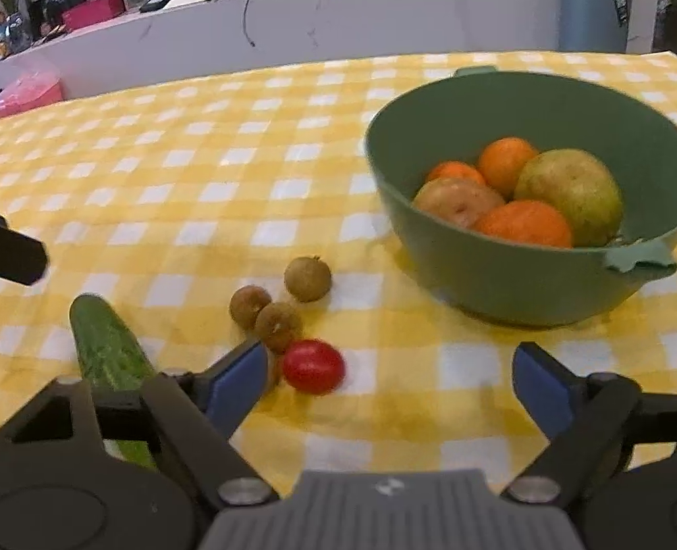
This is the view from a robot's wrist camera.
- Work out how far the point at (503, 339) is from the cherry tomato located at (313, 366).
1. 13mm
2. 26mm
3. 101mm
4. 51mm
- 3
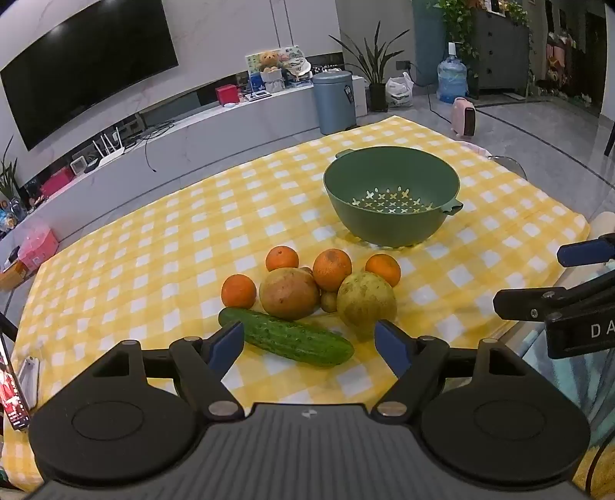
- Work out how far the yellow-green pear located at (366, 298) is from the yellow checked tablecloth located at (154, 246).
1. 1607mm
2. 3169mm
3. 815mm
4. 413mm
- 4
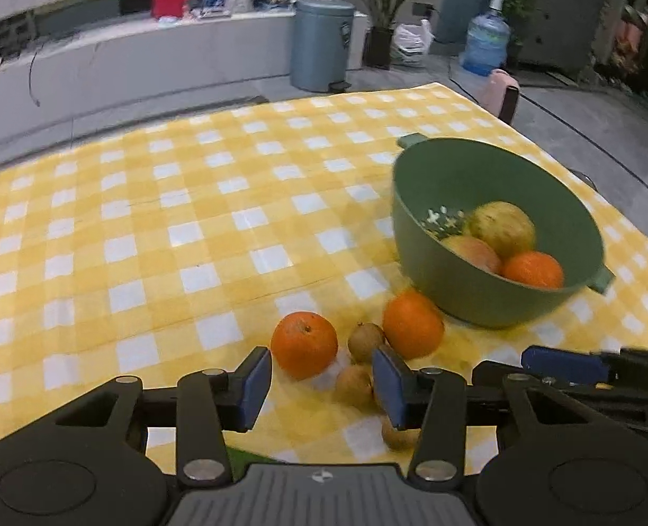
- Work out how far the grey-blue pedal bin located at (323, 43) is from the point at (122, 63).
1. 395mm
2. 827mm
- 2
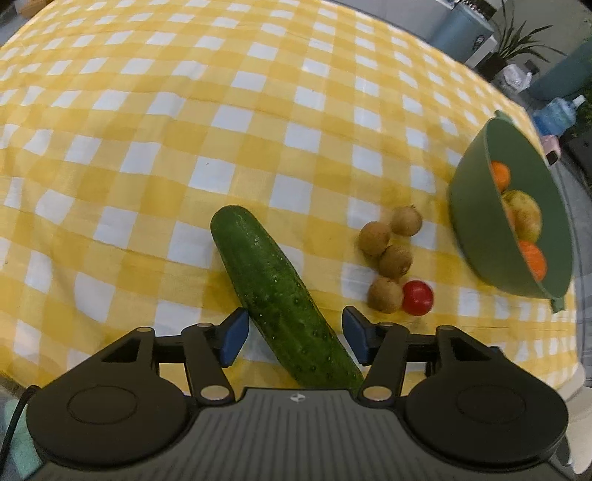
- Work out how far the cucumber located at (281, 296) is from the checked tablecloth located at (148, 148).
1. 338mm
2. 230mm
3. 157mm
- 3
